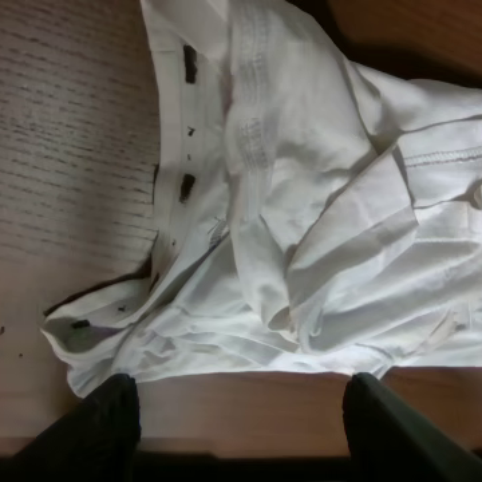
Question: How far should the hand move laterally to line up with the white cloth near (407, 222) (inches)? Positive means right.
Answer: +3.1

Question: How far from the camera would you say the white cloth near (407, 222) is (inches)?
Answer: 8.1

